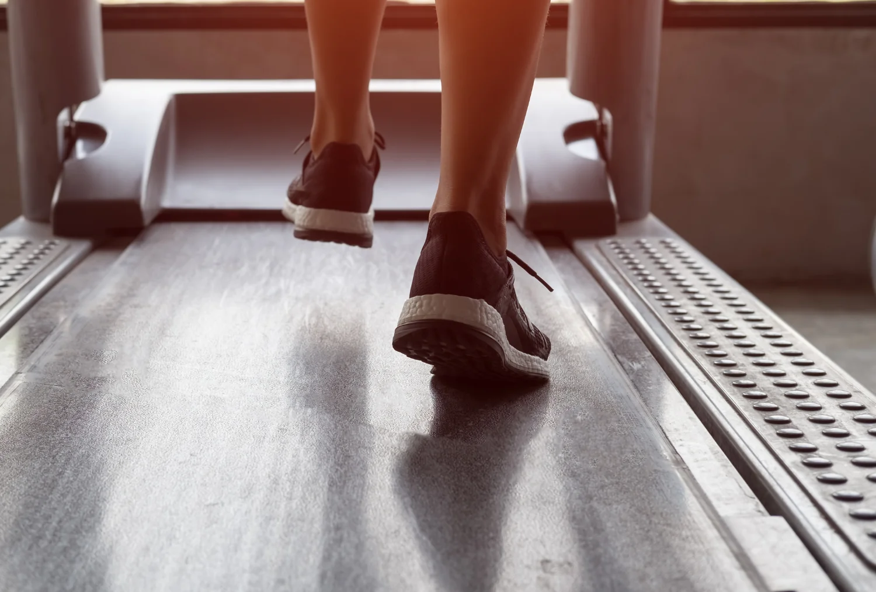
The camera is separated from the running shoe white sole @ 462,339 by 1123 mm.
